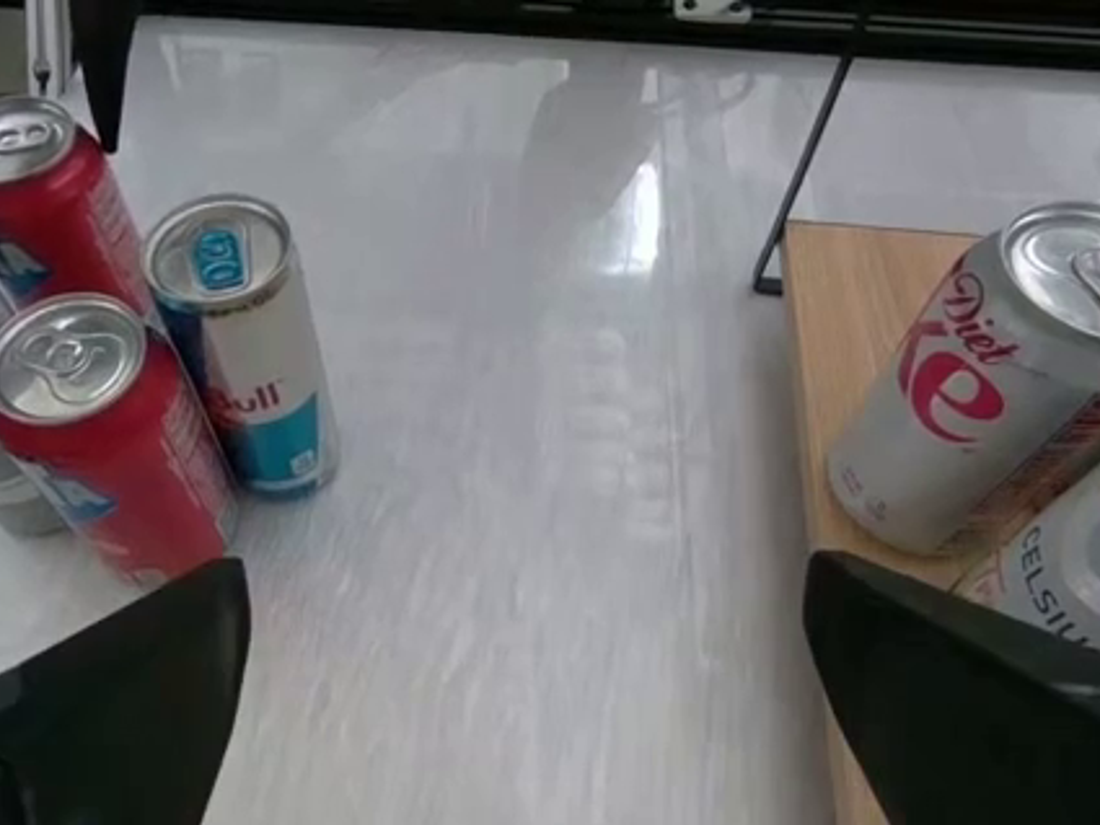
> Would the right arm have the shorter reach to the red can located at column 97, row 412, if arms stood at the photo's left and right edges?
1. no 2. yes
1
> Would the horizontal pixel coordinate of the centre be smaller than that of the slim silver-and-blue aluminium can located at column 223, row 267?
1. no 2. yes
1
